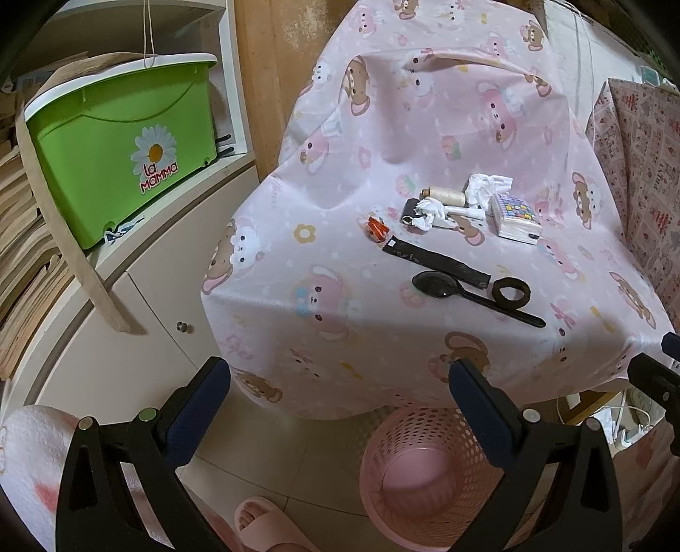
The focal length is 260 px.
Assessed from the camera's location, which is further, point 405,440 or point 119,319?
point 405,440

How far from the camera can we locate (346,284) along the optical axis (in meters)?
0.210

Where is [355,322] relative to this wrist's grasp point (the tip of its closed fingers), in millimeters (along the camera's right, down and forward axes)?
(13, -6, 58)

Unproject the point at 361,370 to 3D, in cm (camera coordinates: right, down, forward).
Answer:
(2.2, 8.3, 23.7)

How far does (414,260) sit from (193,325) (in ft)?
1.452

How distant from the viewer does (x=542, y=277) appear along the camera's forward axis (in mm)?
197

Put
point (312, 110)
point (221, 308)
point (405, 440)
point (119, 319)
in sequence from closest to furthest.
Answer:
1. point (221, 308)
2. point (119, 319)
3. point (312, 110)
4. point (405, 440)

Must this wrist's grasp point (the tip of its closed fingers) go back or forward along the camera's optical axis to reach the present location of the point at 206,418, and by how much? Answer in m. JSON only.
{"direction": "back", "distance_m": 0.054}

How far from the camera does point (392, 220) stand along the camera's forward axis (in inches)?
11.22

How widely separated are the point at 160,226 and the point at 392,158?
0.374m

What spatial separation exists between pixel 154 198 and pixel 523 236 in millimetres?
584

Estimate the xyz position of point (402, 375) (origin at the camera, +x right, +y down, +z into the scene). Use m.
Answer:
(0.059, 0.086, 0.226)

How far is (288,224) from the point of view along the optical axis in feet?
0.929

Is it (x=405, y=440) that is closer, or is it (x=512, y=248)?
(x=512, y=248)

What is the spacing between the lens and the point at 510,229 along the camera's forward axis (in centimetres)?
23.8

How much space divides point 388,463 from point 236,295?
44.9cm

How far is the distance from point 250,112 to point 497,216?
72.3 cm

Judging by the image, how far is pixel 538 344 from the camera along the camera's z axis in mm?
153

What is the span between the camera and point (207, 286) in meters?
0.223

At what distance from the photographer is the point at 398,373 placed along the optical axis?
22.4 centimetres

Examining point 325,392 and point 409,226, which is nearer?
point 409,226

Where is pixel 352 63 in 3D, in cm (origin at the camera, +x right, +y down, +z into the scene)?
(1.8, -28.0, 24.4)

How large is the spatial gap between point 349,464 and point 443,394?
1.101 feet

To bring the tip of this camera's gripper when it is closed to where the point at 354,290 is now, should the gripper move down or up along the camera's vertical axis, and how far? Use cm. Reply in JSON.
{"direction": "up", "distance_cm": 2.9}

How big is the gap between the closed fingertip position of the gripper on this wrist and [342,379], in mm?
147

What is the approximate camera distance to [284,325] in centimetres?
21.4

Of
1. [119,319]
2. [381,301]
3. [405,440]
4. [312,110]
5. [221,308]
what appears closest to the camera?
[381,301]
